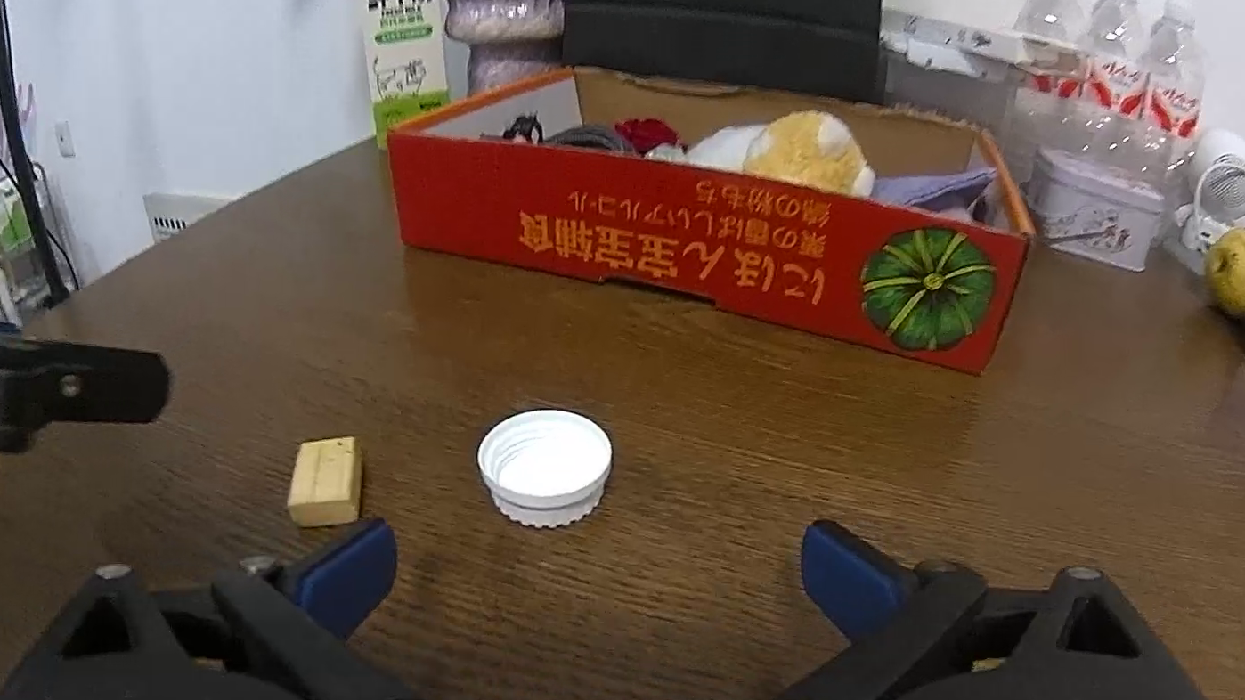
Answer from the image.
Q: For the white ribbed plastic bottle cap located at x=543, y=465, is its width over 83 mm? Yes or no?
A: no
